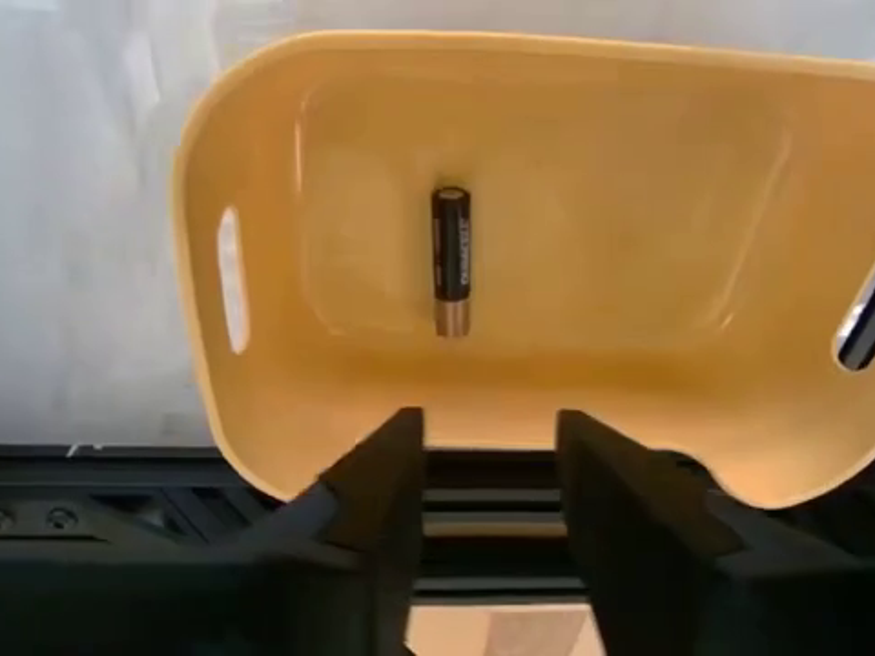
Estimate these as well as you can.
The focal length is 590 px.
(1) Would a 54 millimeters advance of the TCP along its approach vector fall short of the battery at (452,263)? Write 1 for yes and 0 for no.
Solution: 1
